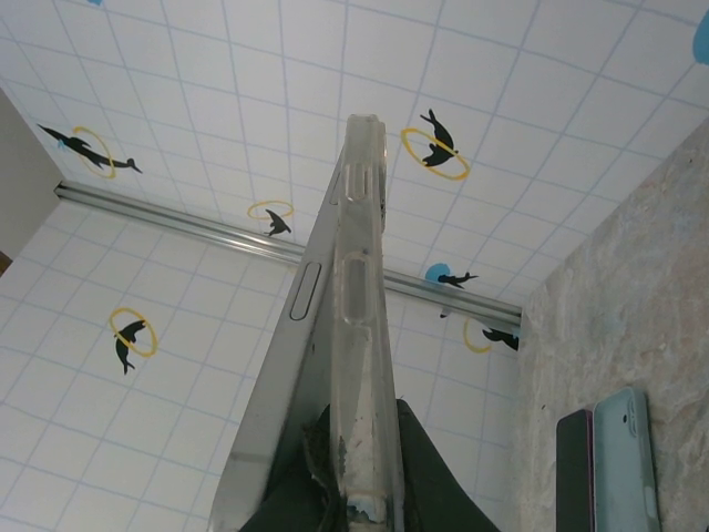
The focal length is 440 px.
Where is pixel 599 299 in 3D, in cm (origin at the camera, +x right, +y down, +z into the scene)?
(29.0, 4.0, 51.7)

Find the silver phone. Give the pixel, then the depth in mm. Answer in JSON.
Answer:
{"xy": [283, 377], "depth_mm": 88}

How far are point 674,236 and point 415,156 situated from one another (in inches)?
12.14

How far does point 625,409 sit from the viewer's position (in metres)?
0.404

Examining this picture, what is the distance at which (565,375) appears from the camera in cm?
55.0

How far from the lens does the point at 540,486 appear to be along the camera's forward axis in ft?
1.744

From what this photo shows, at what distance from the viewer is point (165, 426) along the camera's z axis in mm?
701

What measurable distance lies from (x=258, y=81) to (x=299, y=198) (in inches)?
8.66

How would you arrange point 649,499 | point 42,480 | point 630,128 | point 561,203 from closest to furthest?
point 649,499, point 630,128, point 561,203, point 42,480

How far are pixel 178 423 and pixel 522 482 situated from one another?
53.2cm

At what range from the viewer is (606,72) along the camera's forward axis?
422 mm

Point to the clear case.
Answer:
(367, 278)

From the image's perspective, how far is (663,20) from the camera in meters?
0.372

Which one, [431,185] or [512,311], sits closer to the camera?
[431,185]

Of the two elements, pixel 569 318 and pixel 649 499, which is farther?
pixel 569 318

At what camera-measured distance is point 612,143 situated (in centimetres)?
48.6

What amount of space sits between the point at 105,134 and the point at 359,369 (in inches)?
31.77

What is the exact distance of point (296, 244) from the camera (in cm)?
85.2

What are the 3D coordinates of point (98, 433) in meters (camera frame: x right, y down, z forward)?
(-0.417, 0.267, 0.686)
